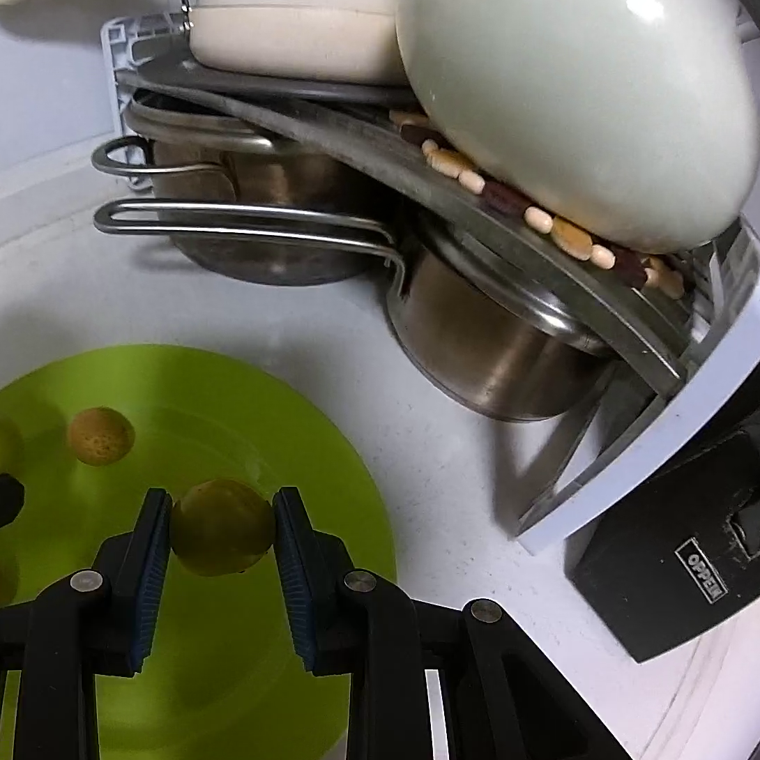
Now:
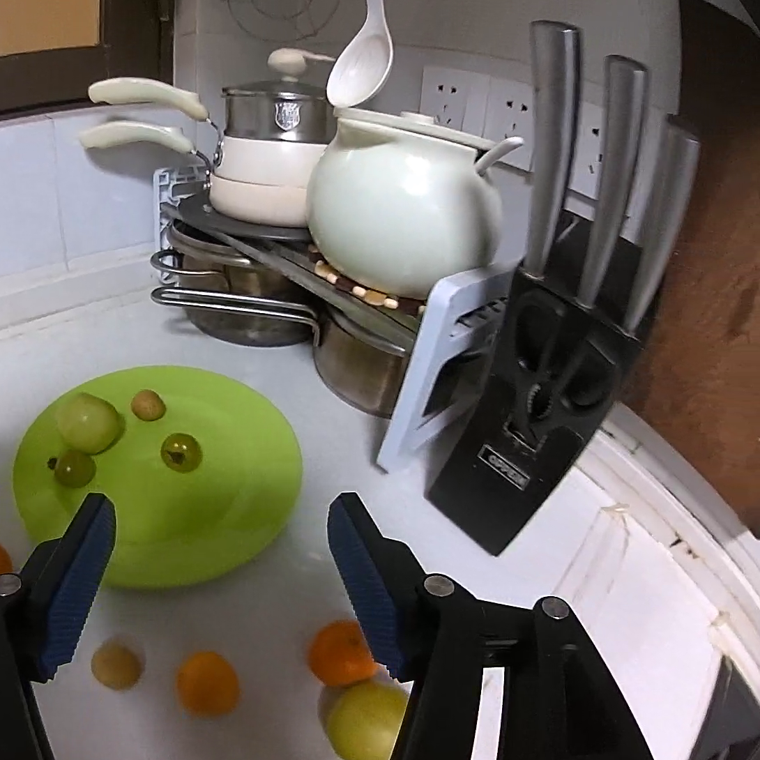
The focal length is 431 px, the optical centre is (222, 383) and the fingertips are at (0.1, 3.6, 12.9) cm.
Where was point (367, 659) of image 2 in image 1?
out of view
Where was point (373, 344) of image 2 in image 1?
[505, 302]
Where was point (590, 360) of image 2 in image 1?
out of view
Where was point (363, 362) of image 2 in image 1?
[474, 326]
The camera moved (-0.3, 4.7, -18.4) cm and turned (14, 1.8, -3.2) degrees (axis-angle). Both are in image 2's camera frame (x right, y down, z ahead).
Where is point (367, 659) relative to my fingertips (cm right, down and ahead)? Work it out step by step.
In image 1: out of view, so can't triangulate
Depth ≈ 18.4 cm
Right of the camera ≈ 7.7 cm
Down from the camera ≈ 14.6 cm
From the fingertips = (right, down, depth) − fingertips = (7.7, 14.6, 18.4) − (0.1, 3.6, 12.9) = (7.6, 11.0, 5.5) cm
Between the fingers? no
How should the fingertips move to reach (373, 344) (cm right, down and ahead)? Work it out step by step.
In image 1: (505, 302)
Lens distortion: too large to triangulate
Depth ≈ 33.3 cm
Right of the camera ≈ 12.2 cm
Down from the camera ≈ -3.2 cm
From the fingertips = (right, down, depth) − fingertips = (12.2, -3.2, 33.3) − (0.1, 3.6, 12.9) = (12.1, -6.8, 20.4) cm
Between the fingers? no
